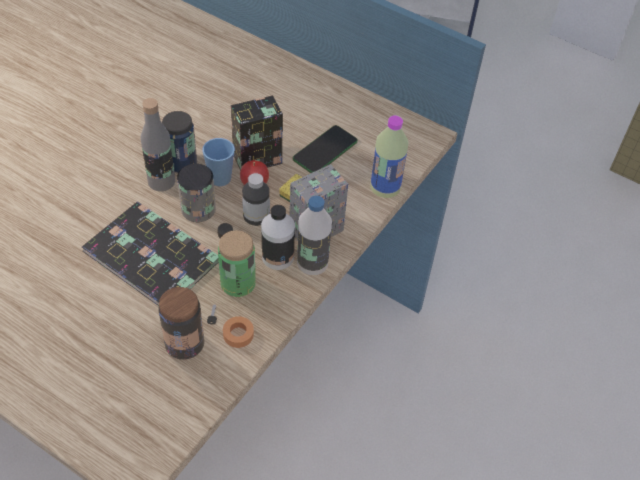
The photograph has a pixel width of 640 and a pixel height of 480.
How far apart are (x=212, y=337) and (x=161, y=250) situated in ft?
0.751

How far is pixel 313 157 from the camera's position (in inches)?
77.02

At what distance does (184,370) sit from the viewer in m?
1.614

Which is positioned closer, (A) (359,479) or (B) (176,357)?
(B) (176,357)

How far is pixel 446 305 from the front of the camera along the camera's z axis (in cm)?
265.3

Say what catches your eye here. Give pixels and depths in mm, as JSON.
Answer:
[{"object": "jar", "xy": [181, 138], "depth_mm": 1831}]

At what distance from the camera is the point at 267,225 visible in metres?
1.688

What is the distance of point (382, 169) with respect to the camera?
6.024ft

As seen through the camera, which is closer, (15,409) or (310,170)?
(15,409)

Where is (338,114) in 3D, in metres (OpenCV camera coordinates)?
(0.044, -0.298, 2.059)

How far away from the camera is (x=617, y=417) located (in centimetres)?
244.1

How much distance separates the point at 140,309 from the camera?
1.693m

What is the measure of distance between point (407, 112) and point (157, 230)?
675 millimetres

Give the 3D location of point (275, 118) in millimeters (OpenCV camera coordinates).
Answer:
(-94, -257, 1832)

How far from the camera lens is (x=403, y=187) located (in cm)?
192.3

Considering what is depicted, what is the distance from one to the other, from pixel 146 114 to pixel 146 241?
259mm

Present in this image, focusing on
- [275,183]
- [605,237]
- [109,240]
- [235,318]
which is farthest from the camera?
[605,237]

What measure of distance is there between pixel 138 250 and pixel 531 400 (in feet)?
4.174
